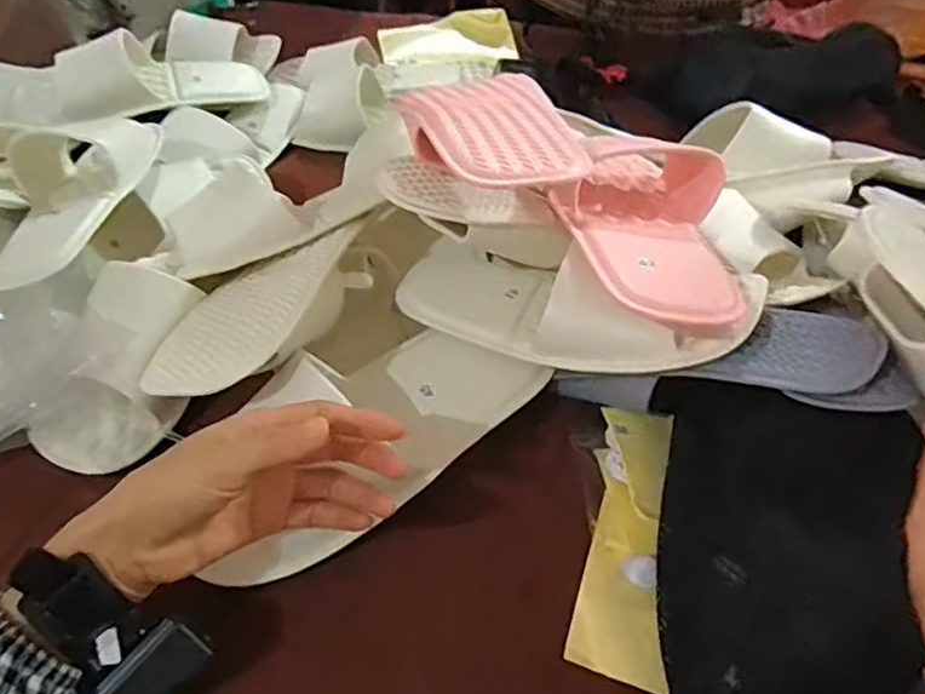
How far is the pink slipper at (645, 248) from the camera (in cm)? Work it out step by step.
Edges: (545, 188), (722, 188)
True size parallel to the image plane ≈ 11.3 cm
Apparent size = 722 - 545 = 177 px
Focal length ≈ 710 px
Distance from the camera = focal length × true size / apparent size = 710 × 11.3 / 177 = 45.3 cm
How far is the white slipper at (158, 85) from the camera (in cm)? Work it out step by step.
Edges: (52, 89), (261, 71)
True size parallel to the image plane ≈ 21.6 cm
Apparent size = √((261 - 52)² + (89 - 71)²) = 210 px
Distance from the camera = focal length × true size / apparent size = 710 × 21.6 / 210 = 73.0 cm
